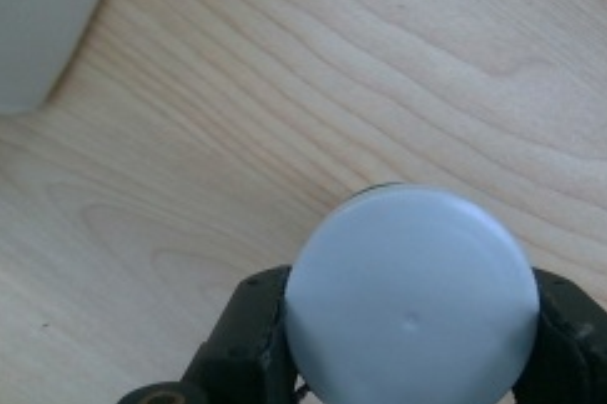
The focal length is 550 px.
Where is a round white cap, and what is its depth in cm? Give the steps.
Position in the image: (413, 298)
Opposite edges: (322, 223), (499, 400)
Apparent size = sqrt((499 - 322)**2 + (400 - 223)**2) = 250 px
True size ~ 4.1 cm
Depth = focal length * true size / apparent size = 550 * 4.1 / 250 = 9.0 cm
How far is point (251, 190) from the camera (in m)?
0.189
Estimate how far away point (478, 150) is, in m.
0.181
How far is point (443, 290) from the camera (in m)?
0.086
